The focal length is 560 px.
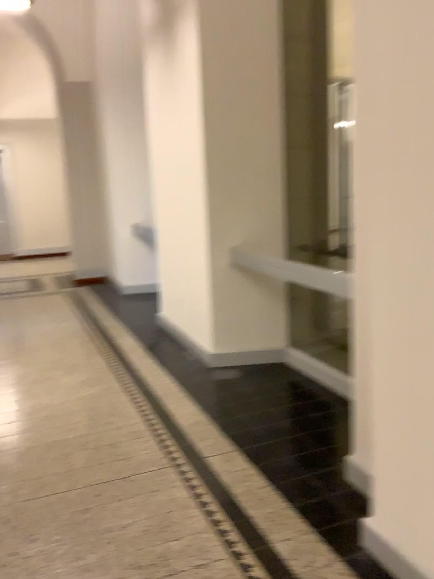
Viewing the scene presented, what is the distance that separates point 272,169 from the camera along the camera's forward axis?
4.25 metres

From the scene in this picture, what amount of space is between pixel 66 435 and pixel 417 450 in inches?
85.8

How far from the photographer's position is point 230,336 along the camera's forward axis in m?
4.51

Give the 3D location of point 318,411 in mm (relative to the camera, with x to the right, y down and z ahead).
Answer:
(637, 764, 3481)

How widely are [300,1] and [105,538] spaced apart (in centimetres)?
372

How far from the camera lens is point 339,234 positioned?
160 inches

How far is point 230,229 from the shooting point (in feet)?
14.2

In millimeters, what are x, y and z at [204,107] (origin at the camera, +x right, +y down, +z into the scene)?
(-93, -1354, 4132)

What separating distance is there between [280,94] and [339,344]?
1.98 metres

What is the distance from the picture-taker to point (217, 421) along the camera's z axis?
3444mm

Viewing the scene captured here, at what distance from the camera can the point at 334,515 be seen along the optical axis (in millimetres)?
2440

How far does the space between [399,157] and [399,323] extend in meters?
0.56

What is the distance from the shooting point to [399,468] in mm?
2014

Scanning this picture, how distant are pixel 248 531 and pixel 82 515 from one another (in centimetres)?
77

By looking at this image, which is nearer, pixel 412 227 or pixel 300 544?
pixel 412 227

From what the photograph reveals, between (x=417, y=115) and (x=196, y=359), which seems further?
(x=196, y=359)

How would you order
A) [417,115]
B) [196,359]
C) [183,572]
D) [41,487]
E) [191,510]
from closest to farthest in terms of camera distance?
1. [417,115]
2. [183,572]
3. [191,510]
4. [41,487]
5. [196,359]

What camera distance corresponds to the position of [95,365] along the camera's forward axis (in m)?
4.58

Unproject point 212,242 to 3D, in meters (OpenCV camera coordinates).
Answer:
(-0.04, -0.36, 4.31)

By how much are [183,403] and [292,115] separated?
2282mm

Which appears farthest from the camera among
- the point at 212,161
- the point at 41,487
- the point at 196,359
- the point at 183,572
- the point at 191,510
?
the point at 196,359

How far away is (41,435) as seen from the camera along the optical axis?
11.1 feet
